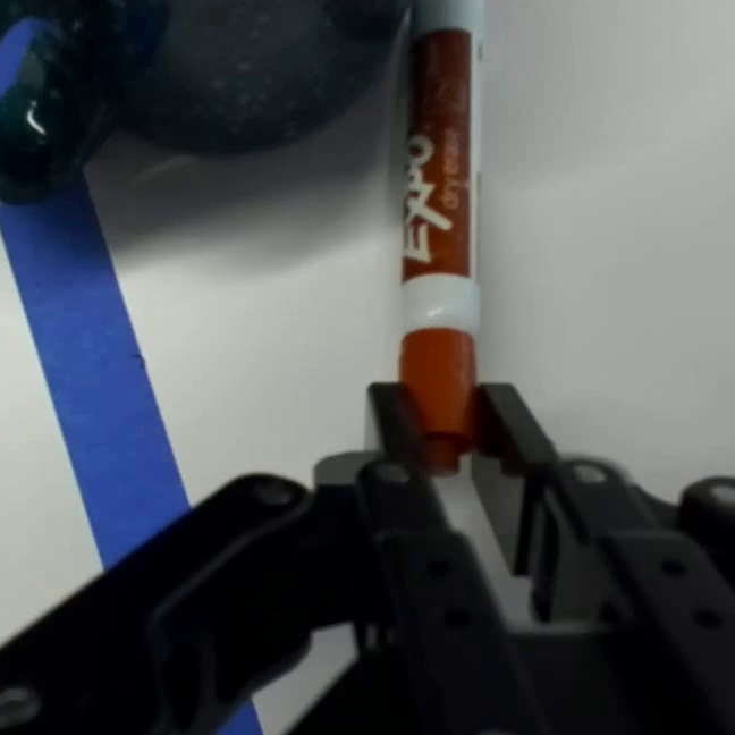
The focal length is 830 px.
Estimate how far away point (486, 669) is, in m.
0.079
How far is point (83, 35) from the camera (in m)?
0.153
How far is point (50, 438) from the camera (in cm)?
19.9
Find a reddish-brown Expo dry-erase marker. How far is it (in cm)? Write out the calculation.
Position in the image: (441, 195)
Opposite edges: (403, 224), (476, 226)
Size in pixels = √((476 - 403)² + (226 - 224)²) = 73 px
Real size ≈ 1.6 cm
Distance from the camera = focal length × real size / size in pixels = 830 × 1.6 / 73 = 18.2 cm
